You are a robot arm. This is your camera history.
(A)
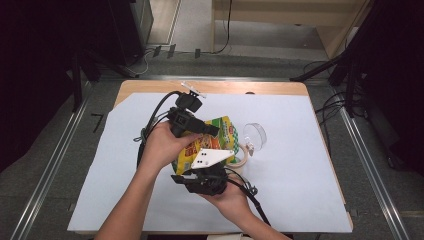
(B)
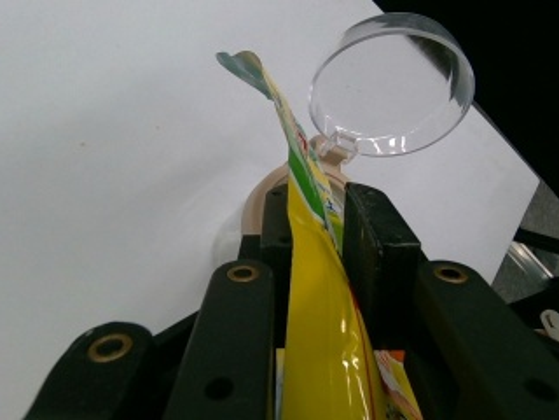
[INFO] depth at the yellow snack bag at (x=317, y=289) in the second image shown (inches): 3.3
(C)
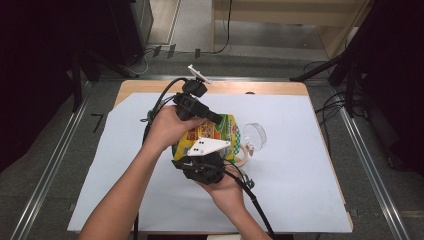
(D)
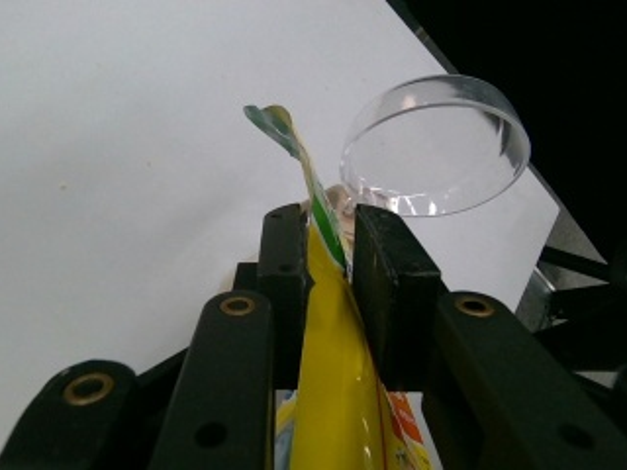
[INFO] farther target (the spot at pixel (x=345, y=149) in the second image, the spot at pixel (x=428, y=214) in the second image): spot at pixel (x=428, y=214) in the second image
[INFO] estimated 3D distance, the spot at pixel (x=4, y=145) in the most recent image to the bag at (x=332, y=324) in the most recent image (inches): 9.6
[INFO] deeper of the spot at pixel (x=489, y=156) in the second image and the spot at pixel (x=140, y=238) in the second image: spot at pixel (x=489, y=156) in the second image
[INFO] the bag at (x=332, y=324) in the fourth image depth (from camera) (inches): 3.7
